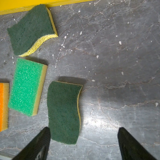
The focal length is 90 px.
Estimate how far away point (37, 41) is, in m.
0.20
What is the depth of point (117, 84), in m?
0.18
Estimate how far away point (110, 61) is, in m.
0.18
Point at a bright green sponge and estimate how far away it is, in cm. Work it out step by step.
Location: (26, 86)
Endpoints: (21, 112), (32, 61)
Apparent span = √((32 - 21)² + (112 - 61)²) = 52 px
Physical span ≈ 11.4 cm
Distance from the camera = focal length · physical span / apparent span = 90 · 11.4 / 52 = 19.7 cm
